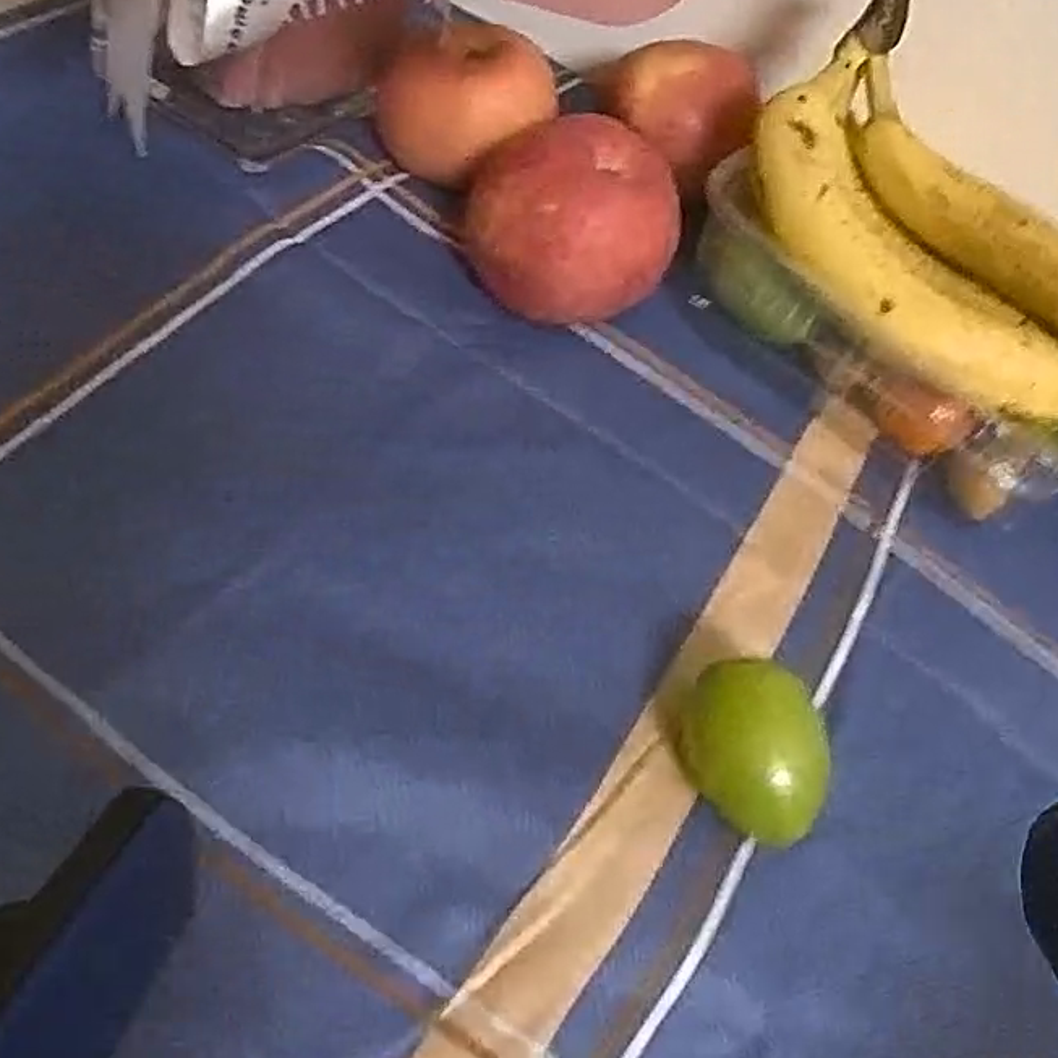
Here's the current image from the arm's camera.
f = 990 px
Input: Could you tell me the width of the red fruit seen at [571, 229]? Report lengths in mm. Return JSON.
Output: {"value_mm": 76}
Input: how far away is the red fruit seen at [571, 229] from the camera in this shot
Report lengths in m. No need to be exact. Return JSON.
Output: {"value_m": 0.32}
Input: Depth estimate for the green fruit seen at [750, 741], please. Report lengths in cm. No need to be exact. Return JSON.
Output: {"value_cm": 25}
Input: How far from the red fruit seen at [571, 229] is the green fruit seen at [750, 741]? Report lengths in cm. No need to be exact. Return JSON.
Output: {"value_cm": 18}
